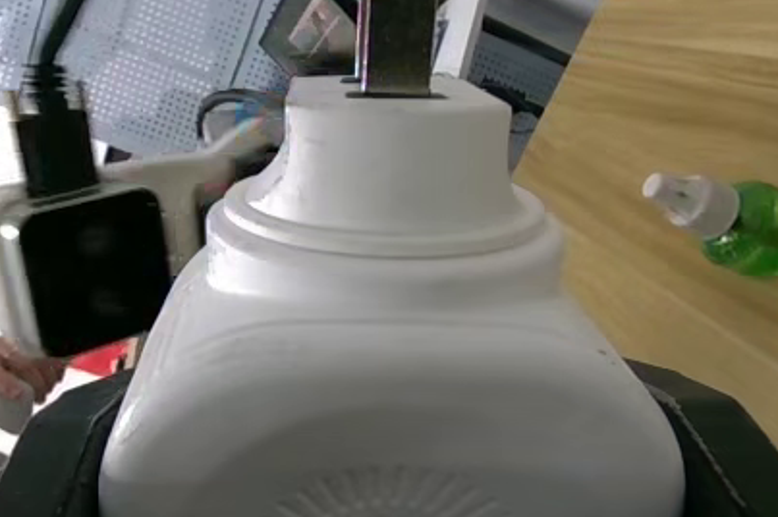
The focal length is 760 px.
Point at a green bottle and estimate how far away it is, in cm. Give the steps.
Pixel: (753, 228)
Edge pixels: (708, 258), (739, 183)
Apparent span = sqrt((739 - 708)**2 + (258 - 183)**2) = 81 px
Physical span ~ 3.8 cm
Depth = focal length * physical span / apparent span = 760 * 3.8 / 81 = 35.7 cm
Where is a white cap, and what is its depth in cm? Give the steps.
Pixel: (703, 205)
Edge pixels: (647, 179), (735, 220)
Apparent span = sqrt((735 - 647)**2 + (220 - 179)**2) = 97 px
Physical span ~ 4.5 cm
Depth = focal length * physical span / apparent span = 760 * 4.5 / 97 = 35.3 cm
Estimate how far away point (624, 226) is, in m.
0.498
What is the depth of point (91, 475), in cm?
7.2
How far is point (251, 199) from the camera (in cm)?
7.9
